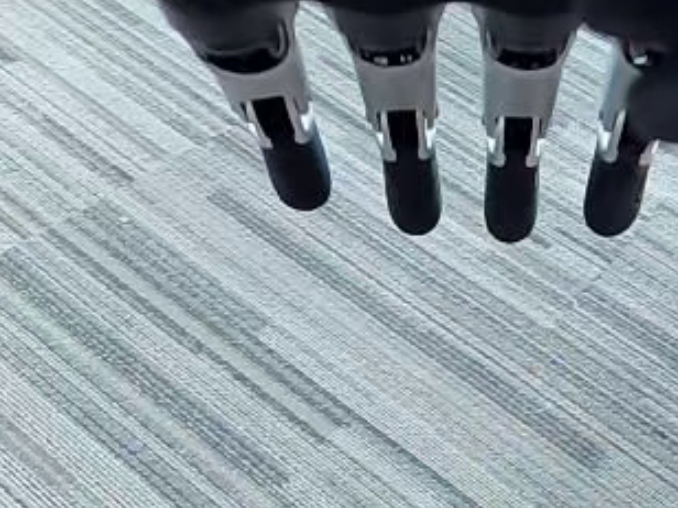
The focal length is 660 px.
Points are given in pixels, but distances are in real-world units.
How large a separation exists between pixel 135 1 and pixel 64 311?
0.527 meters

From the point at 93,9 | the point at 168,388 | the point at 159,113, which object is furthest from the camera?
the point at 93,9

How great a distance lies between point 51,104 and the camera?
910mm

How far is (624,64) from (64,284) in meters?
0.705

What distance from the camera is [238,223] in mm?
790

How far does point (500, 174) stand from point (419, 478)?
1.543ft

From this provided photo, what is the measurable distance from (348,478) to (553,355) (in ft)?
0.832

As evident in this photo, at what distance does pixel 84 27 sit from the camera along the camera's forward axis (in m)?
1.008

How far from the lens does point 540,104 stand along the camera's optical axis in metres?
0.149

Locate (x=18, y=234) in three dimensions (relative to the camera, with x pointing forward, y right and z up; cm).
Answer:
(77.2, -31.5, 1.4)

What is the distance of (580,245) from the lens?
2.541 ft

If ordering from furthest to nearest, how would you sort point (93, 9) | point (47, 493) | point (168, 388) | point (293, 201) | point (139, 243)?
point (93, 9), point (139, 243), point (168, 388), point (47, 493), point (293, 201)

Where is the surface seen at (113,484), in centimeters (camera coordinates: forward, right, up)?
(58.6, -18.5, -19.5)

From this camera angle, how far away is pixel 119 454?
1.986 ft

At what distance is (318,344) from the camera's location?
682 mm

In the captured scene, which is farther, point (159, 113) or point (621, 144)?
point (159, 113)

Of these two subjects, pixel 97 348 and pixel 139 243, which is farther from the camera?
pixel 139 243

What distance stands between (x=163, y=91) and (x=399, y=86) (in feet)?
2.712

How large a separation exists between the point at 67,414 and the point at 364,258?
1.054ft

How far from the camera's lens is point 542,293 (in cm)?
72.6

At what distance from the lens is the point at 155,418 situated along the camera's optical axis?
0.627 m

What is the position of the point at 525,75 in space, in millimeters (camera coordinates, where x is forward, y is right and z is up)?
(137, 38, 37)

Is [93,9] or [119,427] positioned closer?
[119,427]
